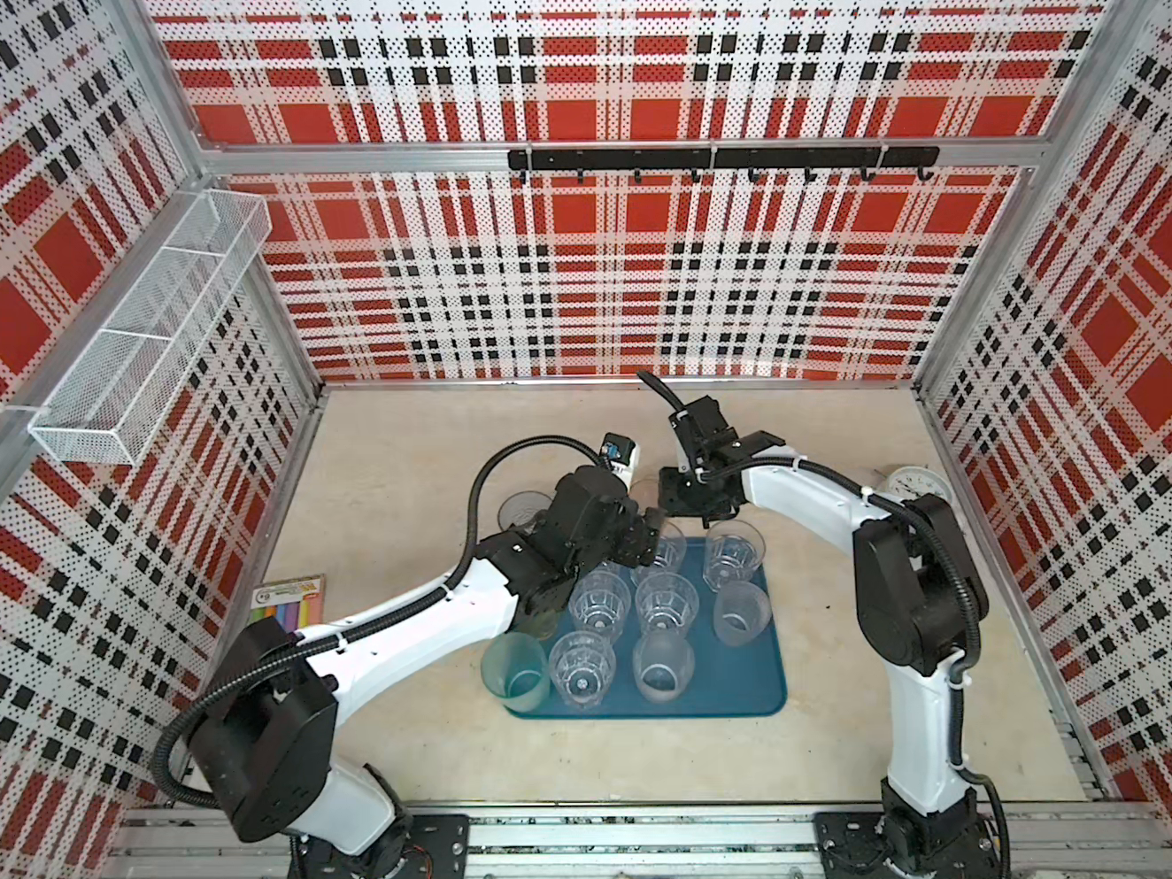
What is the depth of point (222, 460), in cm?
99.5
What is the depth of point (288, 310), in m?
1.135
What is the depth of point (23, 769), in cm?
64.5
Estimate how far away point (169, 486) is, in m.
0.871
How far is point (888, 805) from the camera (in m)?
0.683
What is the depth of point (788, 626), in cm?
91.1
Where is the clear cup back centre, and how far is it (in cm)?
(664, 606), 92.9 cm
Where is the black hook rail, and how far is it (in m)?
(636, 160), 0.893 m
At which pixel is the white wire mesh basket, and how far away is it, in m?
(104, 408), 0.692 m
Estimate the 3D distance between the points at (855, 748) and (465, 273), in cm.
91.1
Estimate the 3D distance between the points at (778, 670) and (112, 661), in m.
0.823
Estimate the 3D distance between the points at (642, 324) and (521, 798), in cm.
79.6
